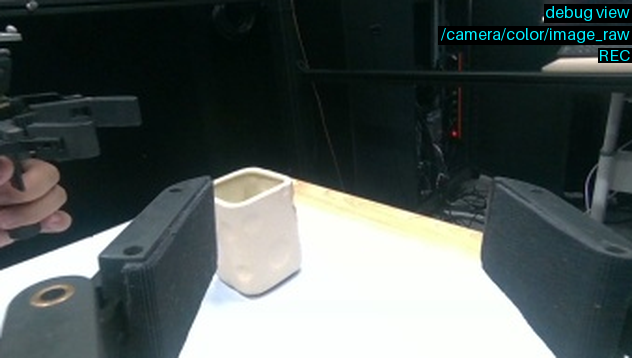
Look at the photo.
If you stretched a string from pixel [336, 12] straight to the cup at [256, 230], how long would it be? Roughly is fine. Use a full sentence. Taking depth into account, pixel [336, 12] and the cup at [256, 230] are 1.3 metres apart.
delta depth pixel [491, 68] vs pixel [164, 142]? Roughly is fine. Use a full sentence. Pixel [491, 68] is farther from the camera than pixel [164, 142] by 0.5 metres.
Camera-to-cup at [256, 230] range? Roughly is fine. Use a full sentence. From the lens, the cup at [256, 230] is about 0.4 metres away.
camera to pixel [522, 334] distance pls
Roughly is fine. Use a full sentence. The camera sees pixel [522, 334] at a depth of 0.3 metres.
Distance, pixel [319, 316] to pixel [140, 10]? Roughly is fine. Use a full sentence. The distance separating pixel [319, 316] and pixel [140, 10] is roughly 1.2 metres.
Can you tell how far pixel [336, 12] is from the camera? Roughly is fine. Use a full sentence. In camera coordinates, pixel [336, 12] has a depth of 1.5 metres.
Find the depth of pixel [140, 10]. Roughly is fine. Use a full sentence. From the lens, pixel [140, 10] is about 1.3 metres away.
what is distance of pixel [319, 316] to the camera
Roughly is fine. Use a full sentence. Pixel [319, 316] sits 0.4 metres from the camera.
